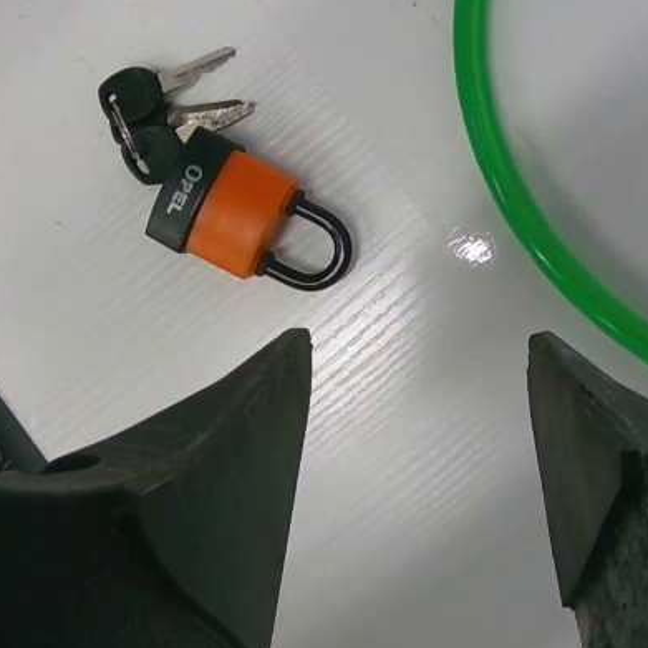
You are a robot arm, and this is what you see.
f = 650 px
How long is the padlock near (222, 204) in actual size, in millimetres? 72 millimetres
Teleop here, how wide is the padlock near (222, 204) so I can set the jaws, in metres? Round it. 0.04 metres
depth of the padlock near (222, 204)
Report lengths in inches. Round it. 9 inches
